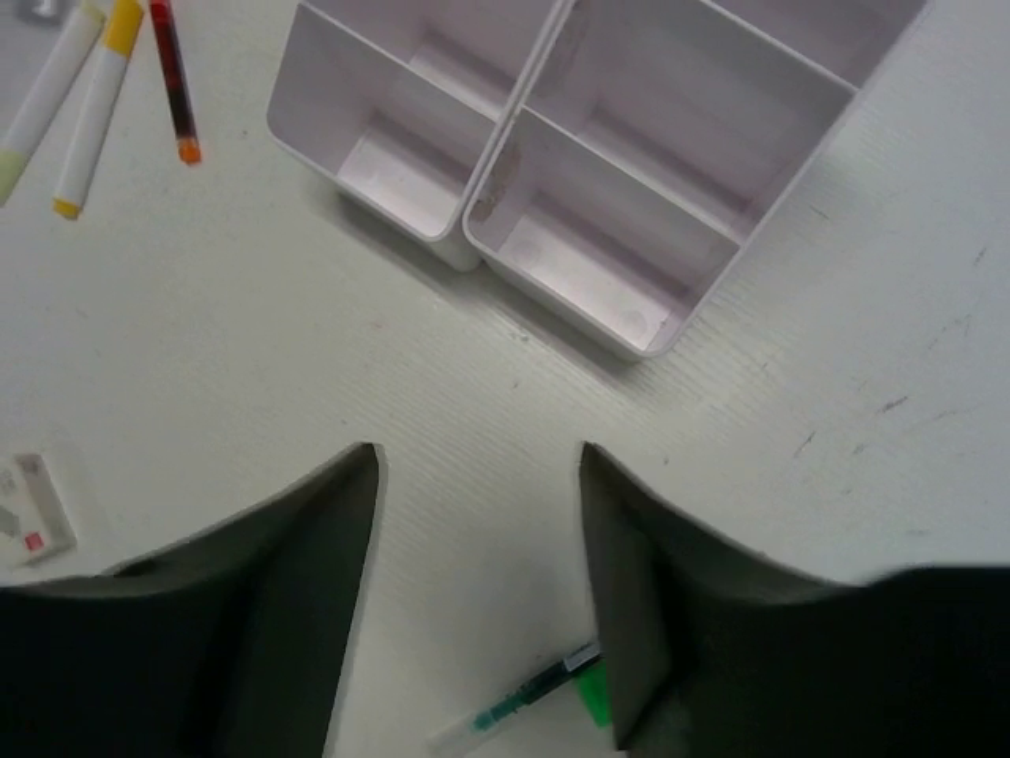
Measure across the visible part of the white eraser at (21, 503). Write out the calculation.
Real size ≈ 5.6 cm
Endpoints: (5, 460), (41, 557)
Size in the image = √((41 - 5)² + (557 - 460)²) = 103 px
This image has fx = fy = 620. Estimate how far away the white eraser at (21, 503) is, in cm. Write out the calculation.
Distance = focal length · real size / size in the image = 620 · 5.6 / 103 = 33.7 cm
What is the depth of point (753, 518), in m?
0.294
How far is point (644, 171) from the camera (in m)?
0.300
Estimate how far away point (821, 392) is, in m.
0.291
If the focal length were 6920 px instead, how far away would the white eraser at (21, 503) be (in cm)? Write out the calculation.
Distance = focal length · real size / size in the image = 6920 · 5.6 / 103 = 376.2 cm
